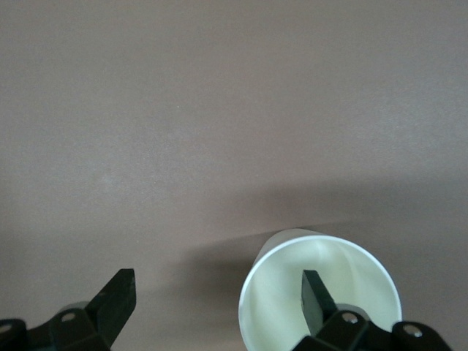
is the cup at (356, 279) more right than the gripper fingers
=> yes
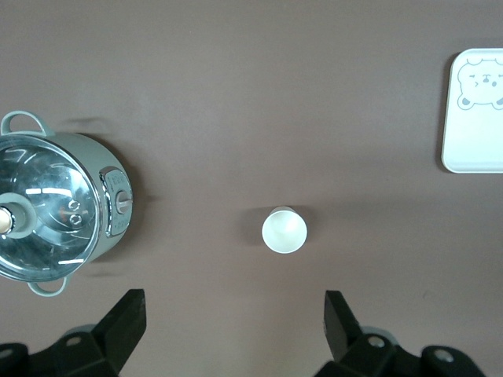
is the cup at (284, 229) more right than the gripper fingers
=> yes
